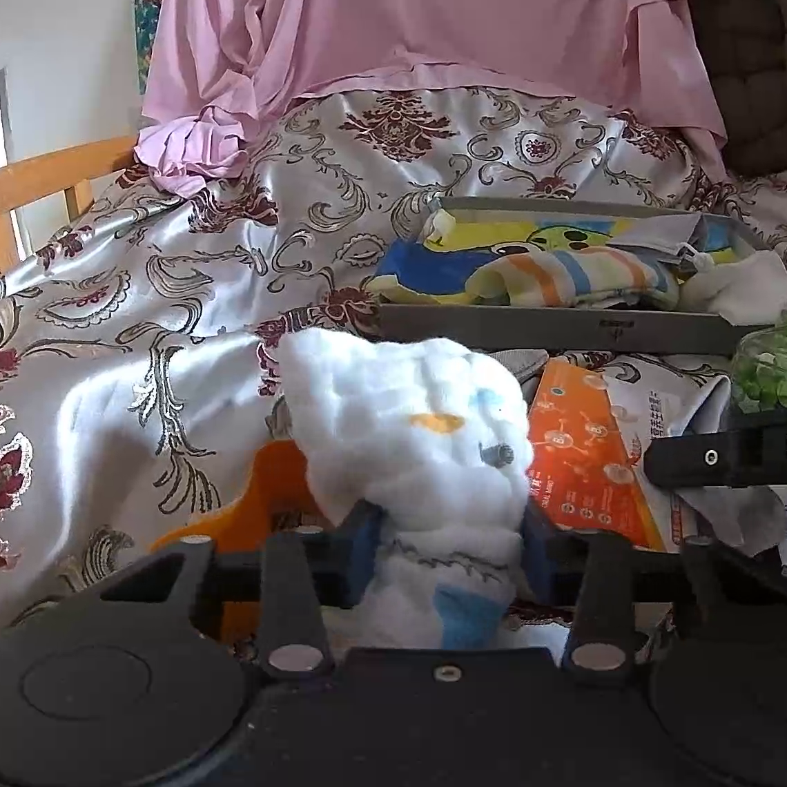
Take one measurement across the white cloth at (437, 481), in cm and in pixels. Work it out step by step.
True span ≈ 5.8 cm
Opposite edges: (315, 498), (526, 469)
Apparent span = √((526 - 315)² + (498 - 469)²) = 213 px
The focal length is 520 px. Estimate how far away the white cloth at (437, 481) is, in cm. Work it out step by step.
Depth = focal length × true span / apparent span = 520 × 5.8 / 213 = 14.2 cm
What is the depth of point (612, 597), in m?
0.07
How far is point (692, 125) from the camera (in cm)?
69.1
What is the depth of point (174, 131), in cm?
68.8
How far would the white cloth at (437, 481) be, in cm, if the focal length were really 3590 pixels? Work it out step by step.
Depth = focal length × true span / apparent span = 3590 × 5.8 / 213 = 97.8 cm
